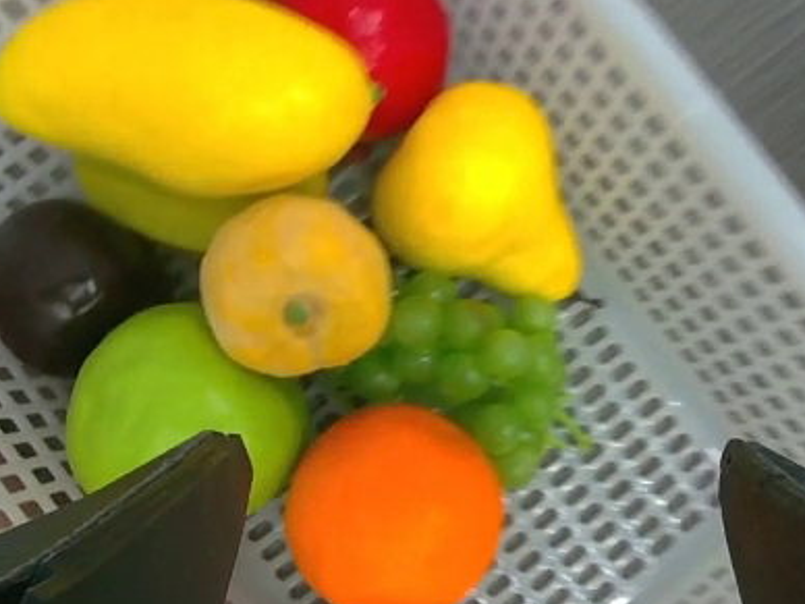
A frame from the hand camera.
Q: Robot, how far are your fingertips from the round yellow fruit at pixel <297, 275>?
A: 12 centimetres
